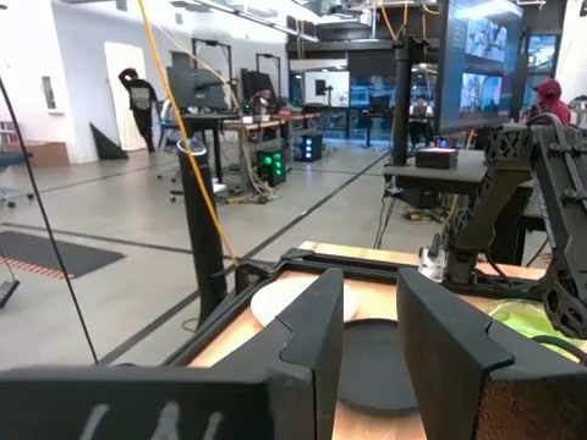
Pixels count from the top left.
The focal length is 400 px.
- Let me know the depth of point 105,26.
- 20.8 feet.
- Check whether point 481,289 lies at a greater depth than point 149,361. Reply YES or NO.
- NO.
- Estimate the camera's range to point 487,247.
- 2.3 feet.
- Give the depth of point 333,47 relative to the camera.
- 19.9 feet.
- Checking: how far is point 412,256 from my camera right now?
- 3.0 feet.
